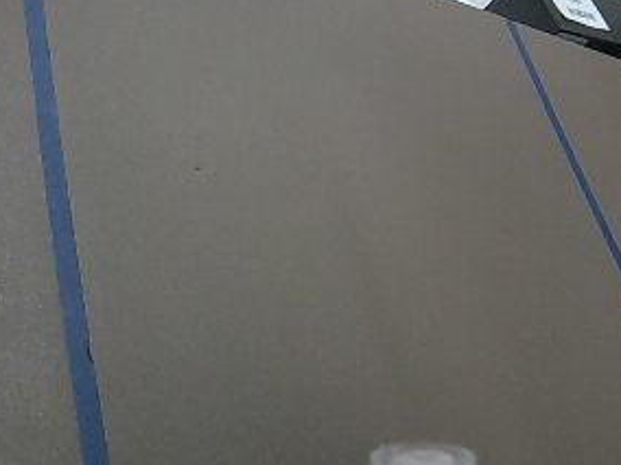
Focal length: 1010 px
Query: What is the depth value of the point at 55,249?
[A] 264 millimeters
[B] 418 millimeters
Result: [B]
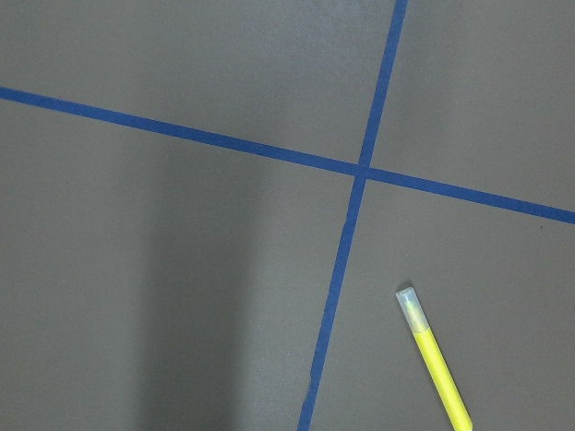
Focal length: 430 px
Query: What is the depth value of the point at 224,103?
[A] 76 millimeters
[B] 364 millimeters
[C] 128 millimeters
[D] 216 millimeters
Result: [B]
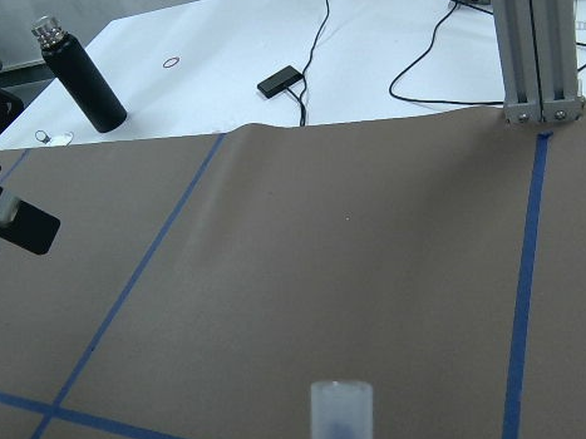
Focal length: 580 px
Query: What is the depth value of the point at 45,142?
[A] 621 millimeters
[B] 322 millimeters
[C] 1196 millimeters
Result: [C]
